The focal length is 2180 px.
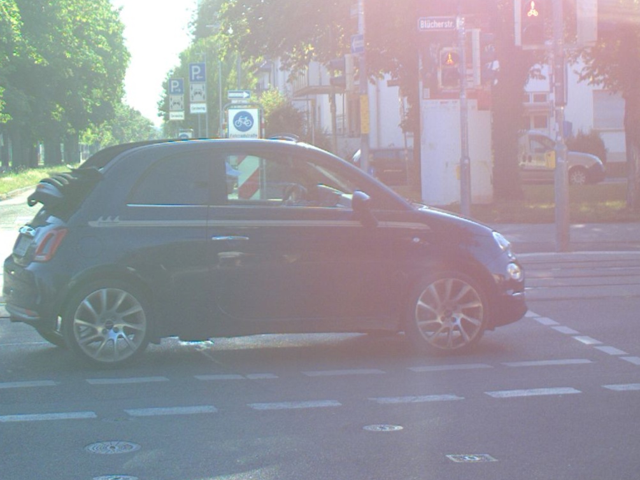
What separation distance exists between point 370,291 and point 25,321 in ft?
7.65

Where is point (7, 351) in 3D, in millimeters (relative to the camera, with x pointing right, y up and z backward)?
(-2192, -781, -15286)

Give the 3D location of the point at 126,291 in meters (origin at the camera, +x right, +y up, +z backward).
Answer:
(-1.24, -0.33, -13.97)

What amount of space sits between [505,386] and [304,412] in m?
1.52

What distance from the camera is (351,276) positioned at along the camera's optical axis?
14.3 m

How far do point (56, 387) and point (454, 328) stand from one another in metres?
2.93

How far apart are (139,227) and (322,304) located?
1310 mm

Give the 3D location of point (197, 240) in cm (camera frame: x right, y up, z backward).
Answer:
(-80, -1, -1414)

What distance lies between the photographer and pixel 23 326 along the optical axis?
540 inches

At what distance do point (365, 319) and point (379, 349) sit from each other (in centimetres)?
23

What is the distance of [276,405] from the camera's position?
12389 mm

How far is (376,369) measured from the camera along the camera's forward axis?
1414 centimetres

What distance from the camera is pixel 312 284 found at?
14.3 m

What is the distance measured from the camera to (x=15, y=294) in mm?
13755

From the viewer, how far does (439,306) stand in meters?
14.5

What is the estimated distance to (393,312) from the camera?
14452 millimetres

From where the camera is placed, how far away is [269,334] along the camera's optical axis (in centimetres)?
1430

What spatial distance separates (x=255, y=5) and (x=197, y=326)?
43.7 meters
